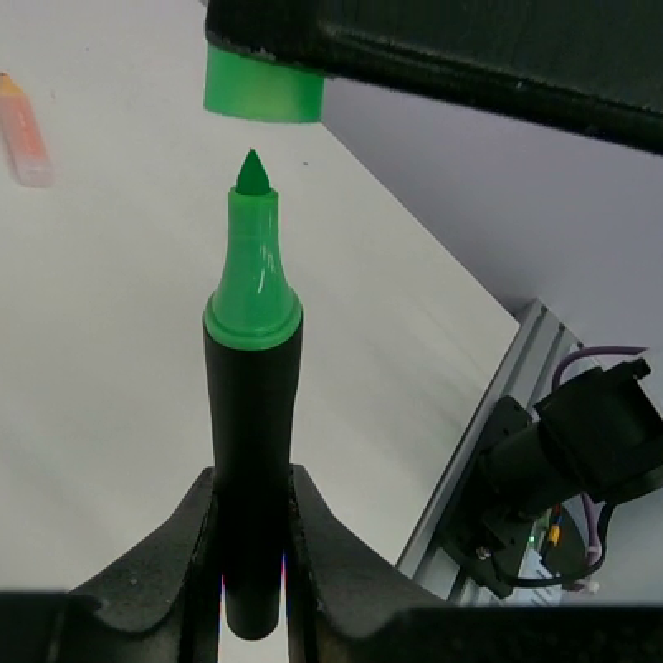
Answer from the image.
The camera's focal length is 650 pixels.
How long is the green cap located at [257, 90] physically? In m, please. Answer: 0.014
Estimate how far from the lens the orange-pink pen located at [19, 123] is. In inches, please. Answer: 17.7
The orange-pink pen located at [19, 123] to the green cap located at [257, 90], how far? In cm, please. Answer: 43.9
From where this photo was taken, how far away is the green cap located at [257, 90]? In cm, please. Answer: 7.5
